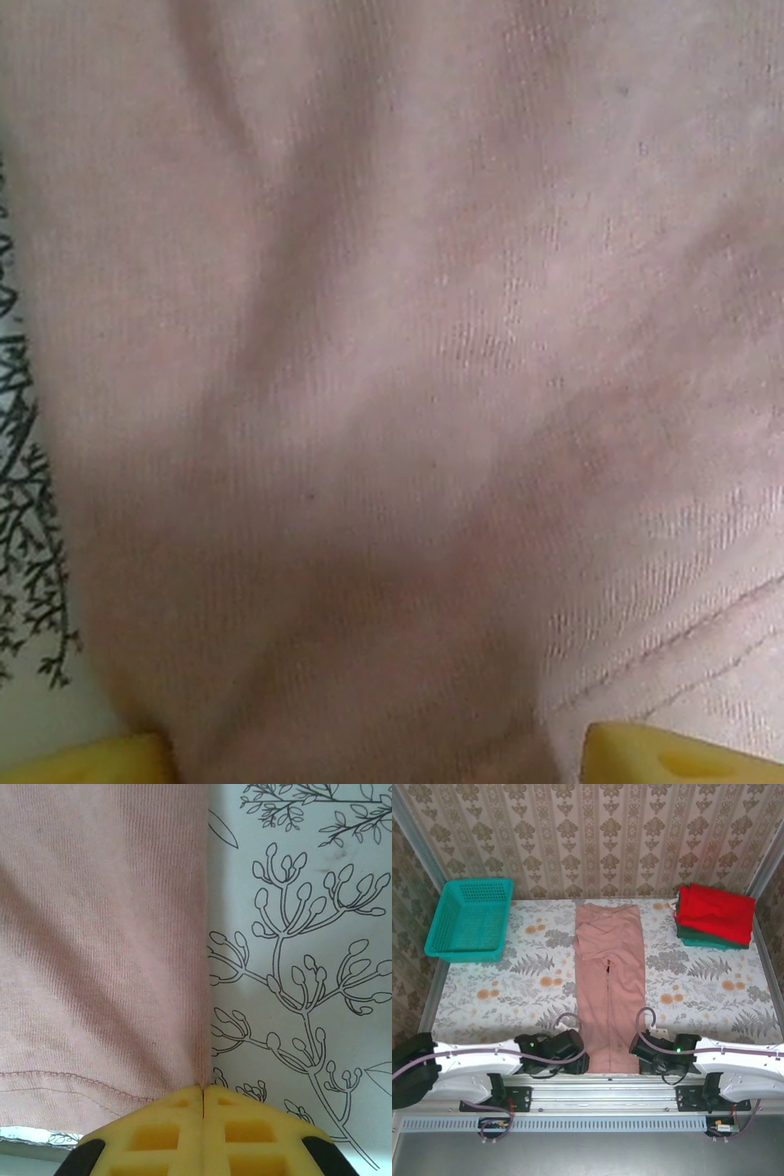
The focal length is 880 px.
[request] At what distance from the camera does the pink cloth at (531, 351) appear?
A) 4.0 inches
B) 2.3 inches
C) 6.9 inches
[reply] A)
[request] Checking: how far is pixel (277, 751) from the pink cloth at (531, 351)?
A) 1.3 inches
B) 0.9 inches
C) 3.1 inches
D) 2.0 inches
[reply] D)
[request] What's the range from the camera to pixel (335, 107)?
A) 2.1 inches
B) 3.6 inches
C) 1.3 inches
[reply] B)
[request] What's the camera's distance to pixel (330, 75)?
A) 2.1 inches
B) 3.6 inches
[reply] B)
